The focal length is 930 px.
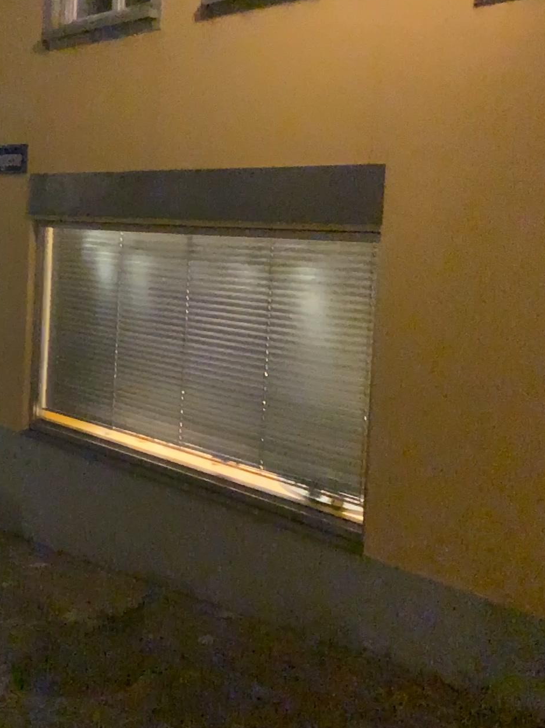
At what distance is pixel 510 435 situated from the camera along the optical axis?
13.1ft

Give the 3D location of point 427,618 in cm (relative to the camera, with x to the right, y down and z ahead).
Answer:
(68, 112, 431)

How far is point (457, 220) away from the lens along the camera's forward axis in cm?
408

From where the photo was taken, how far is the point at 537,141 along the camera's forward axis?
12.4ft

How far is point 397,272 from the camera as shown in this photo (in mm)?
4319

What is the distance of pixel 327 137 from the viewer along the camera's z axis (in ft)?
15.0

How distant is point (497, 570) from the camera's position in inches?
160

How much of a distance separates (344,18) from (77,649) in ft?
10.6

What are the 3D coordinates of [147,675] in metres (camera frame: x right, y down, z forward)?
(-0.56, 1.38, 4.26)

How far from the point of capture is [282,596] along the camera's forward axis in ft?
16.2

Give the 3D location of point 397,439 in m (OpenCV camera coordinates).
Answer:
(0.57, 0.34, 4.37)

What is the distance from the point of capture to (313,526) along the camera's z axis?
4844 millimetres

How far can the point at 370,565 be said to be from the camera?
4.51 meters
